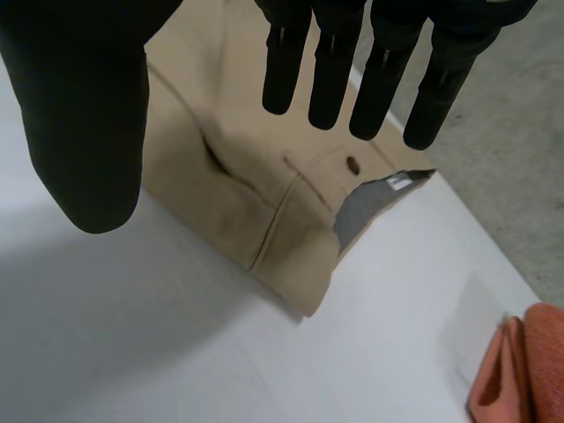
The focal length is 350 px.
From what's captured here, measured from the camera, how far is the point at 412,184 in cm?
42.4

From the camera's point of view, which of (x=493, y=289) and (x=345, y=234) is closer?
(x=345, y=234)

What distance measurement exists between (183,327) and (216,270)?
3.4 cm

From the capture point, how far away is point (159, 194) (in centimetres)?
17.6

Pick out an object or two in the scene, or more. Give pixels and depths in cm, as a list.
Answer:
- button (352, 165): 34.0 cm
- orange cloth (521, 371): 27.6 cm

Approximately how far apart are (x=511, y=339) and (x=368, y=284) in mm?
175

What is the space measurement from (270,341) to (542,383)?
21.5 centimetres

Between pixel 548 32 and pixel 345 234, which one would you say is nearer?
pixel 345 234

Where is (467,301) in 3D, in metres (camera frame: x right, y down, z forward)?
(0.187, 0.093, 0.343)

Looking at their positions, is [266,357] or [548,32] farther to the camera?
[548,32]

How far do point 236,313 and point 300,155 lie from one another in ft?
0.518

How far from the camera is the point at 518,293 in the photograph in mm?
487

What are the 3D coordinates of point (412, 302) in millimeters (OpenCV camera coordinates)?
(106, 74, 274)

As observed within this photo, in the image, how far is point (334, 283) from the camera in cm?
22.4

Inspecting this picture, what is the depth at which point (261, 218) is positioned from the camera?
0.694 ft

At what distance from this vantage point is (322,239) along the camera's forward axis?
23.6cm

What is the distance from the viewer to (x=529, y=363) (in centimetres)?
27.3

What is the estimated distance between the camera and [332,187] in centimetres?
28.8
